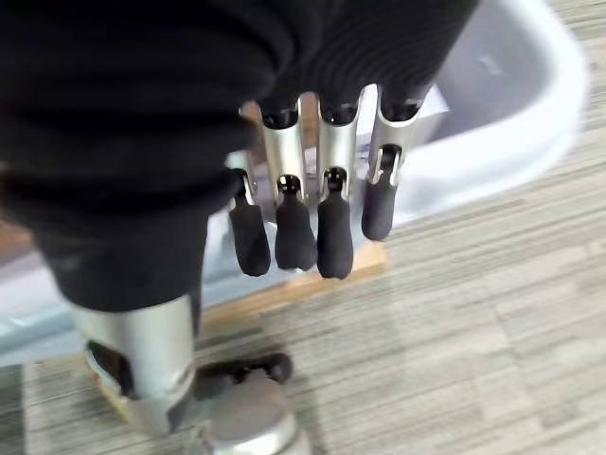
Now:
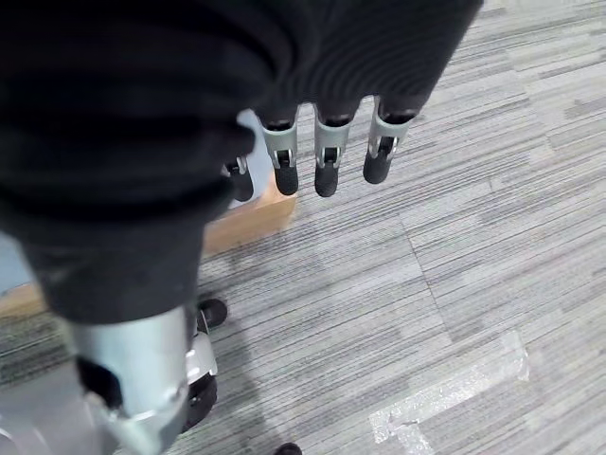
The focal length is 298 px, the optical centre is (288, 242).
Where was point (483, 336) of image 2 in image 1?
[579, 424]
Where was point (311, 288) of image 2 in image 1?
[383, 351]
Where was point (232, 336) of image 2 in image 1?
[297, 396]
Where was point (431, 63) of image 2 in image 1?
on the gripper
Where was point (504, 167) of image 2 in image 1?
[603, 230]
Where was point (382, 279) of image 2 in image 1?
[462, 348]
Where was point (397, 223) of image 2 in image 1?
[481, 285]
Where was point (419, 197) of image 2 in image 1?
[506, 259]
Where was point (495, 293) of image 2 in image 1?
[594, 374]
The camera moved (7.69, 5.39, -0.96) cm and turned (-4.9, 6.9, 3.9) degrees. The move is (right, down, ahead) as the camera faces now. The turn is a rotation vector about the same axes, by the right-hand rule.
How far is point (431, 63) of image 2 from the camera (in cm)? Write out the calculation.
Match in image 1: it moves with the camera, so can't triangulate
Estimated depth ≈ 7.9 cm
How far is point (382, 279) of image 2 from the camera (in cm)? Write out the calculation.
Match in image 1: (462, 348)
Lens distortion: small
With the camera's turn undone = (462, 348) rotated by (4.9, -6.9, -3.9) degrees = (419, 305)
Shift in x = 419 - 382 = 37 px
Pixels from centre = 419 - 288 = 131 px
Depth = (focal length * move right - pixels from centre * move ahead) / shift = (298 * 7.69 - 131 * (-0.96)) / 37 = (2291.62 - (-125.76)) / 37 = 2417.38 / 37 = 65.3 cm
